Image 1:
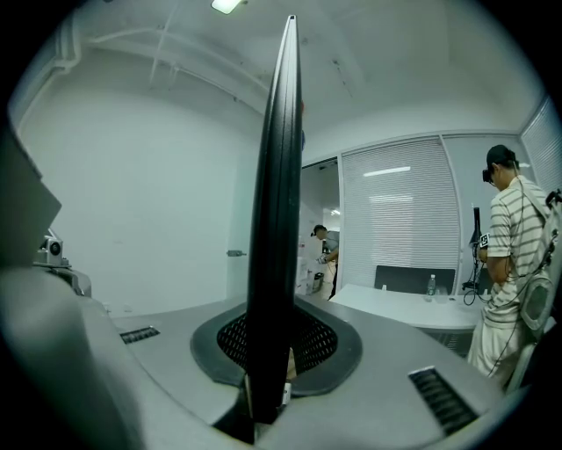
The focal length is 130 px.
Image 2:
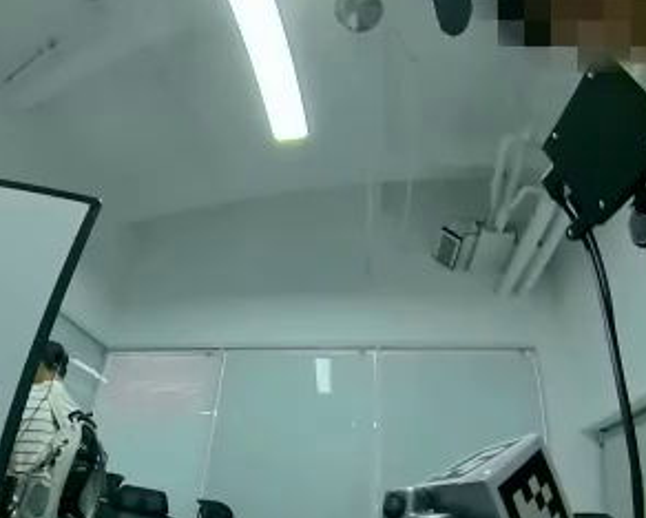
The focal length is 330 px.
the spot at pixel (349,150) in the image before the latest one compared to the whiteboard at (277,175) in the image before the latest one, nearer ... whiteboard at (277,175) in the image before the latest one
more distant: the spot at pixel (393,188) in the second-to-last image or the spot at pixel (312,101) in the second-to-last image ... spot at pixel (312,101) in the second-to-last image
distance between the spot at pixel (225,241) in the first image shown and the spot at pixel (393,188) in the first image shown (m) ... 1.96
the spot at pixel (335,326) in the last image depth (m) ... 2.51
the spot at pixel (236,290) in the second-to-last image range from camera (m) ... 1.51
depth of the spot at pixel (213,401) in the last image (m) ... 2.16
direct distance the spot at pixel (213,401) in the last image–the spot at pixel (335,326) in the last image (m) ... 1.05
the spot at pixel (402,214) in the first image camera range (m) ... 1.07
